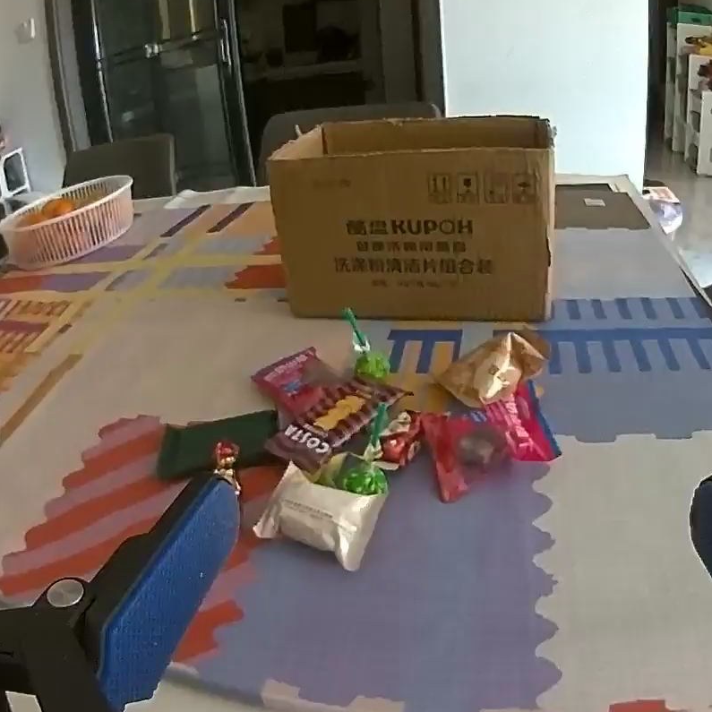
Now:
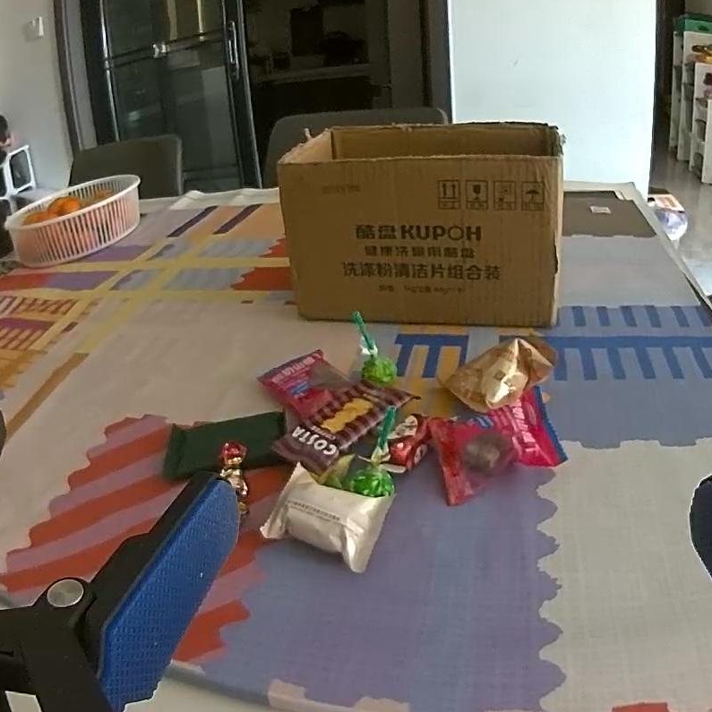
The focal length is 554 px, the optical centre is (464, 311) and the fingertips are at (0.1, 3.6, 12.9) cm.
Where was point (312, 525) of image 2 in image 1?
[304, 523]
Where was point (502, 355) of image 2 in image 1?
[496, 349]
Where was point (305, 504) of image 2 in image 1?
[298, 503]
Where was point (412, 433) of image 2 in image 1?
[405, 429]
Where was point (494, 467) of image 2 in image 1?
[488, 462]
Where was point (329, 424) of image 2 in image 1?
[322, 421]
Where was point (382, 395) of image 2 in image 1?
[375, 391]
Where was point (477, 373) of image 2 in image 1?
[471, 368]
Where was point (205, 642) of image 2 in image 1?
[200, 642]
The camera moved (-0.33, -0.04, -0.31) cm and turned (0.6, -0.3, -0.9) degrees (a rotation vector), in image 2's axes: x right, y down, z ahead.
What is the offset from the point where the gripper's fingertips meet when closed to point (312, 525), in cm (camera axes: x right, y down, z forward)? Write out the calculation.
In image 1: (304, 523)
Lens distortion: too large to triangulate
Depth by eye ≈ 26.4 cm
Right of the camera ≈ -7.9 cm
Down from the camera ≈ 11.1 cm
From the fingertips = (right, down, depth) − fingertips = (-7.9, 11.1, 26.4) − (0.1, 3.6, 12.9) = (-8.0, 7.5, 13.5) cm
Would closing now pinch that exact spot? no
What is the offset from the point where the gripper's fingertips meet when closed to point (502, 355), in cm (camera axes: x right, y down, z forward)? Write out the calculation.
In image 1: (496, 349)
Lens distortion: small
Without the rotation = (496, 349) rotated by (-0.6, 0.3, 0.9) degrees = (498, 355)
Parallax in x = 498 − 502 = -4 px, too small to triangulate
Depth by eye ≈ 36.9 cm
Right of the camera = (x − centre x) × depth ÷ focal length = (502 − 464) × 36.9 ÷ 554 = 2.5 cm
Down from the camera = (y − centre y) × depth ÷ focal length = (355 − 311) × 36.9 ÷ 554 = 2.9 cm
From the fingertips = (right, down, depth) − fingertips = (2.5, 2.9, 36.9) − (0.1, 3.6, 12.9) = (2.4, -0.7, 24.0) cm
Would closing now pinch that exact spot? no
